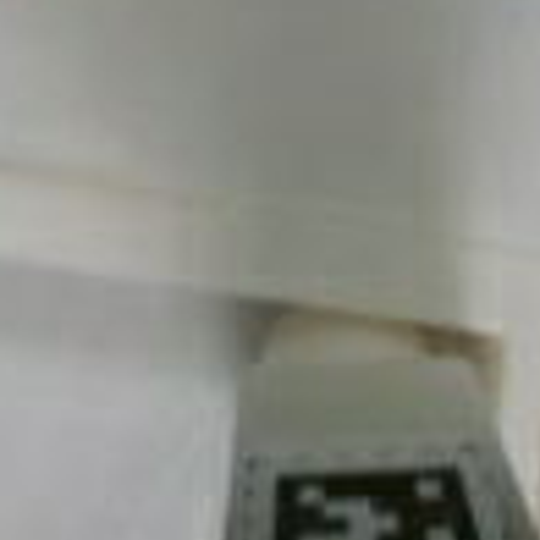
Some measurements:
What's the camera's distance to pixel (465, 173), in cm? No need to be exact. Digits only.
11
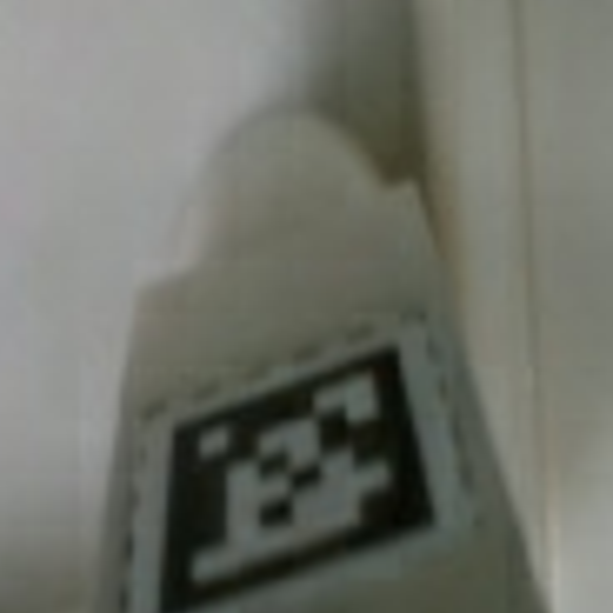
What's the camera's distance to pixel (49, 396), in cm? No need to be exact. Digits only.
15
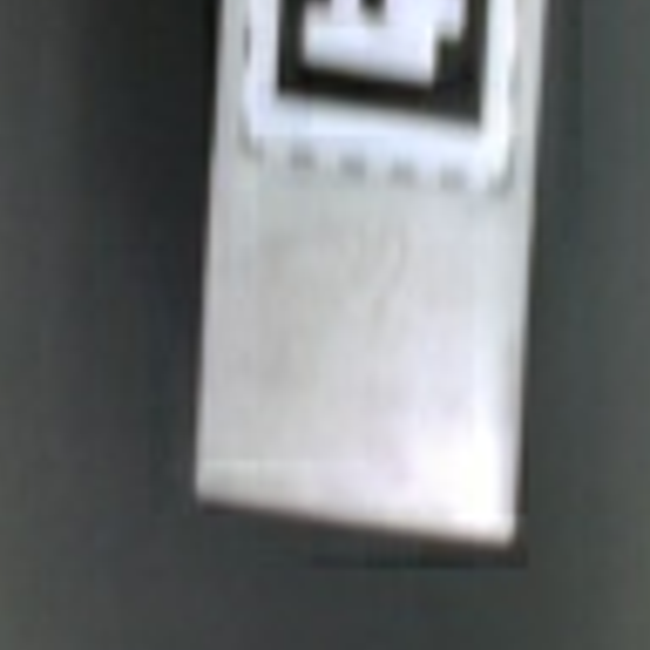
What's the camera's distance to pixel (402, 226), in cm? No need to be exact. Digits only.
10
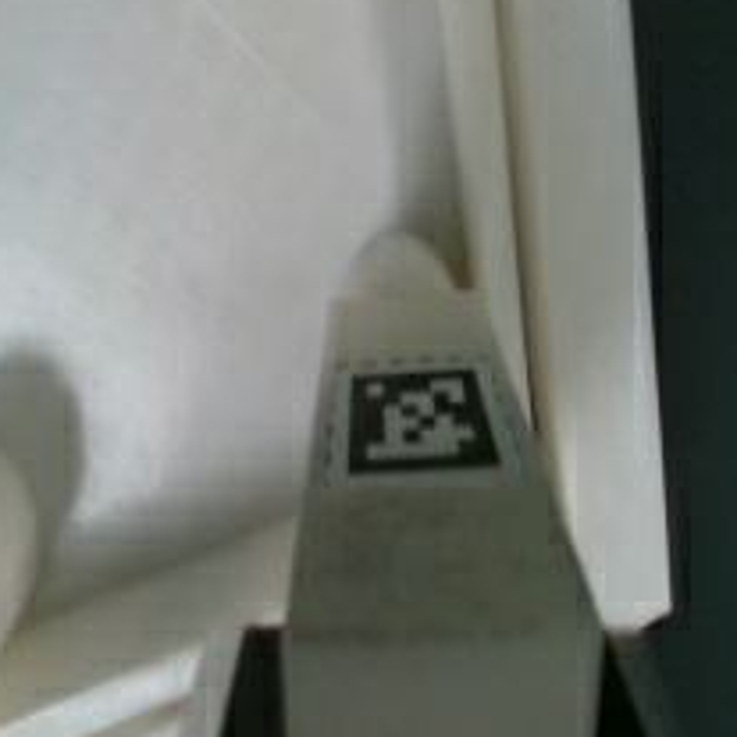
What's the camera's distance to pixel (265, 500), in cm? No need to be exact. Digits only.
15
